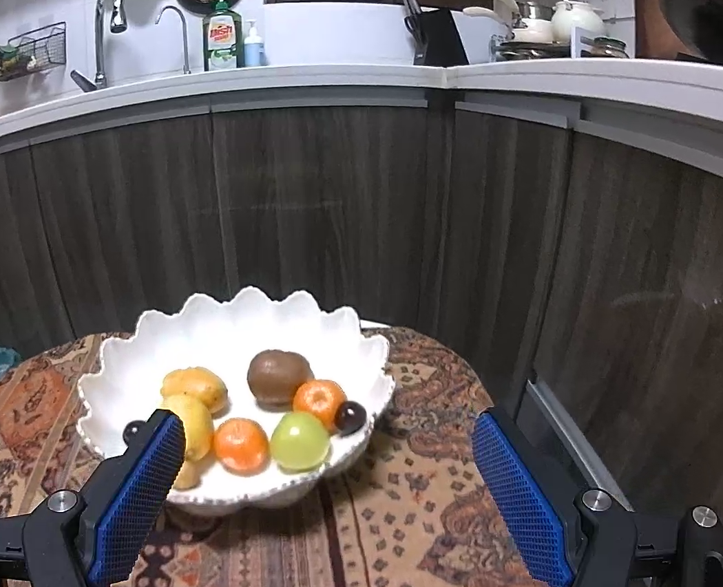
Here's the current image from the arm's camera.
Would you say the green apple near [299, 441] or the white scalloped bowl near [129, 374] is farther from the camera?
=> the white scalloped bowl
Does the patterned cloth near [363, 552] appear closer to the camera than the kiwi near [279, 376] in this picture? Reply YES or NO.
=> YES
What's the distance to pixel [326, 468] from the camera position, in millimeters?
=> approximately 271 millimeters
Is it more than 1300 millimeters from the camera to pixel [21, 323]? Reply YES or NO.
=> NO
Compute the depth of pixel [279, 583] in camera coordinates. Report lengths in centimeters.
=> approximately 23.8 centimeters
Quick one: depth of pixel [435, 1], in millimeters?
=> approximately 1173 millimeters
